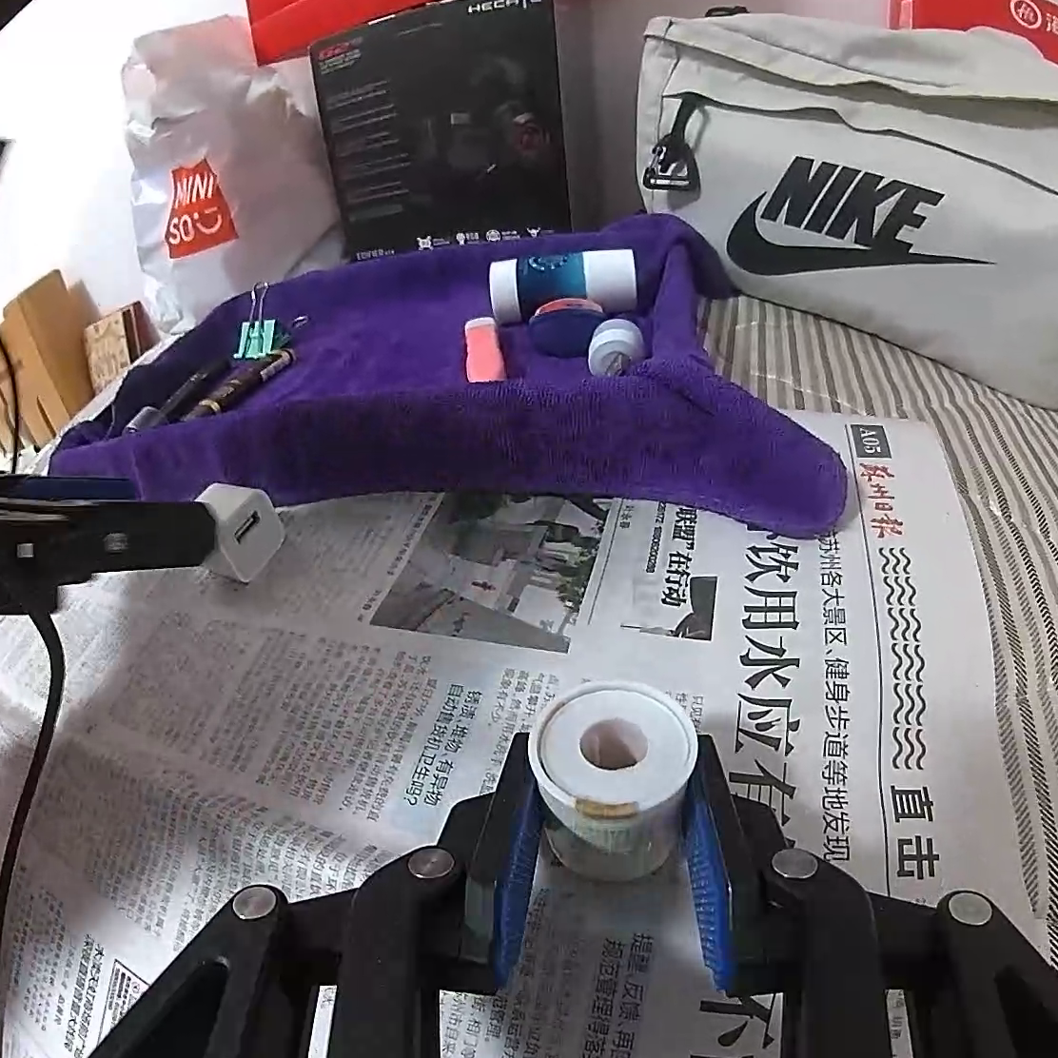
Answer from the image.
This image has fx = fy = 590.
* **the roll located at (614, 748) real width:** 2.5 cm
